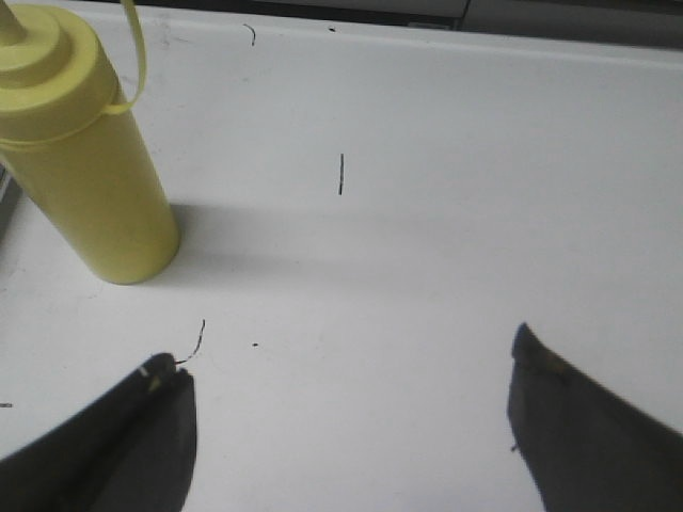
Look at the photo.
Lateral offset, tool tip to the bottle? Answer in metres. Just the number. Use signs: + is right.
-0.119
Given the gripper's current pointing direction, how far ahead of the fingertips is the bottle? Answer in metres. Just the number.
0.129
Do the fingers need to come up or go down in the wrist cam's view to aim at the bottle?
up
